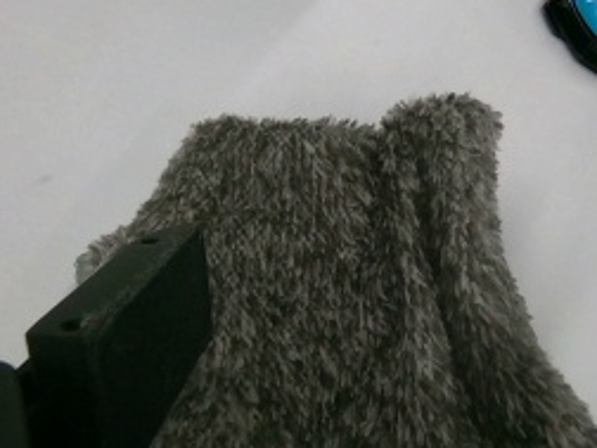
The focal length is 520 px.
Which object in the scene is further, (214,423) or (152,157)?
(152,157)

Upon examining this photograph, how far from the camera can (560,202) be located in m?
0.176

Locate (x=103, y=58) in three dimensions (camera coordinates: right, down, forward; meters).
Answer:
(-0.074, -0.064, 0.210)

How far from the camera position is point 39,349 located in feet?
0.217

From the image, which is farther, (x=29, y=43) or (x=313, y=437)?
(x=29, y=43)

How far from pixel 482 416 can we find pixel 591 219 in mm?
95

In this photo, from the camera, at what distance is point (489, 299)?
0.387 ft

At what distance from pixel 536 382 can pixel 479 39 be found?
5.85 inches

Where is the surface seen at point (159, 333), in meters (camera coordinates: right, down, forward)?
(-0.020, 0.016, 0.081)

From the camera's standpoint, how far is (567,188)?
0.582 ft

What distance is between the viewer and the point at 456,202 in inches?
4.94

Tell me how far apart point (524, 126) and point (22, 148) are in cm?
18.4

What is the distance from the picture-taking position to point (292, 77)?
202 millimetres

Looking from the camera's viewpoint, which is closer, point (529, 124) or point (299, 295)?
point (299, 295)

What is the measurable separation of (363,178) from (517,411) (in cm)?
7.5

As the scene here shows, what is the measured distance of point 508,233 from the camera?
172 millimetres

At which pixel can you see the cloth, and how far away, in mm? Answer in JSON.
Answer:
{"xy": [370, 321], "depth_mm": 135}

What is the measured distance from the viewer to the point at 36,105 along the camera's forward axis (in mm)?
203
